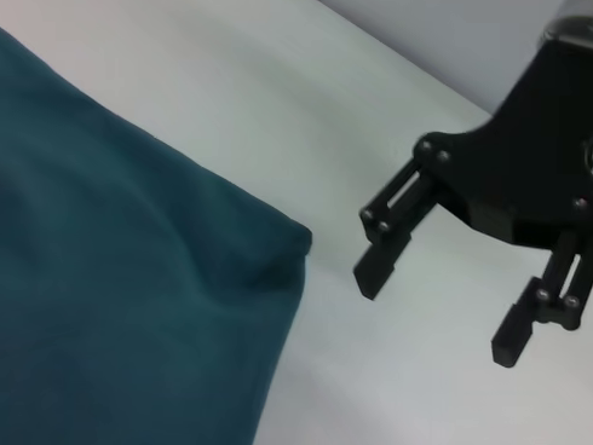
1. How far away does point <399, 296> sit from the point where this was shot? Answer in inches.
18.5 in
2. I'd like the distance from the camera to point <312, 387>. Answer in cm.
38.1 cm
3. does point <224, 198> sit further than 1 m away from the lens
nope
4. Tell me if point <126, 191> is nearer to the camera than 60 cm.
yep
